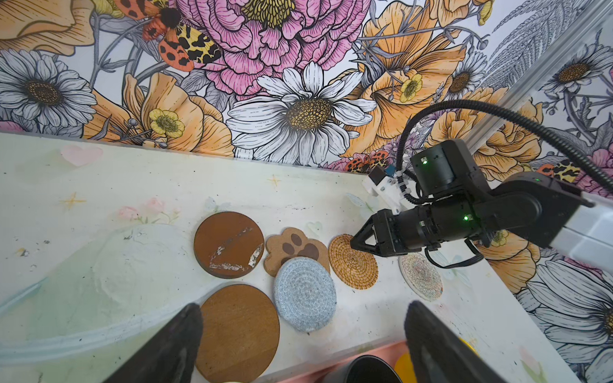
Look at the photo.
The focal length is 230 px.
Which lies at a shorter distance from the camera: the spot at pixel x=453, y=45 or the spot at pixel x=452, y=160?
spot at pixel x=452, y=160

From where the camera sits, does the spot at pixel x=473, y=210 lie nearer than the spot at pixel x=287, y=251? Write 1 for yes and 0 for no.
1

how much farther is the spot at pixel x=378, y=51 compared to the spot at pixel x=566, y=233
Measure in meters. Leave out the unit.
0.226

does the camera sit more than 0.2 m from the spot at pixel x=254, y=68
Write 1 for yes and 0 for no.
1

